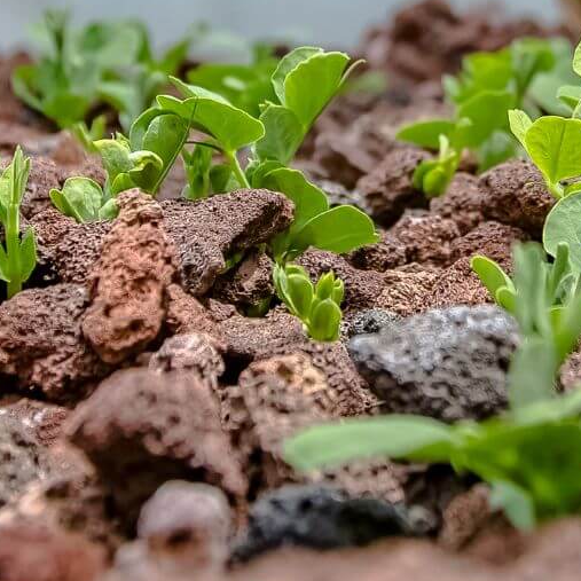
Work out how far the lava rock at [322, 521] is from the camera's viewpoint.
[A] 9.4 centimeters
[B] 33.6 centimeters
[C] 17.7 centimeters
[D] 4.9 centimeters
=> B
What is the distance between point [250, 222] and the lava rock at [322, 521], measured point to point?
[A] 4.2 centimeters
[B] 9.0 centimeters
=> B
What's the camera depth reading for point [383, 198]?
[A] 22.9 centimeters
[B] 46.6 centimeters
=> B
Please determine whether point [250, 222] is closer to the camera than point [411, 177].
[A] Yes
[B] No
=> A
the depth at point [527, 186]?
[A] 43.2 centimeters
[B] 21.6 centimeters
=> A
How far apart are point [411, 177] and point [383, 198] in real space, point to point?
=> 1.0 centimeters.
